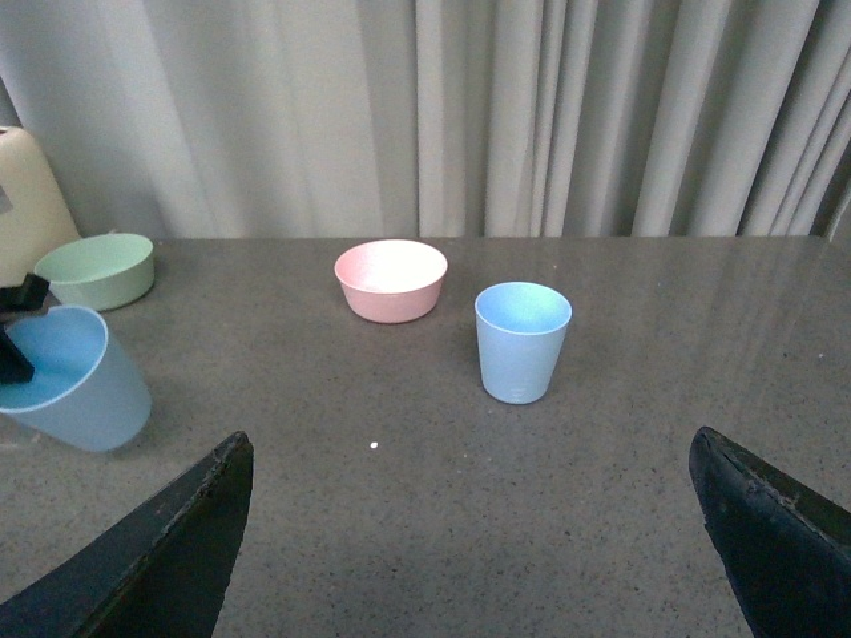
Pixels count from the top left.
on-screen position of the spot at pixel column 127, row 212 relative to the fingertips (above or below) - above
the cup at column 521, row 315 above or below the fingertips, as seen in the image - above
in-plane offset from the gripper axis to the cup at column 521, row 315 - 8 centimetres to the right and 16 centimetres down
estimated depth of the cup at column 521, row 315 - 47 centimetres
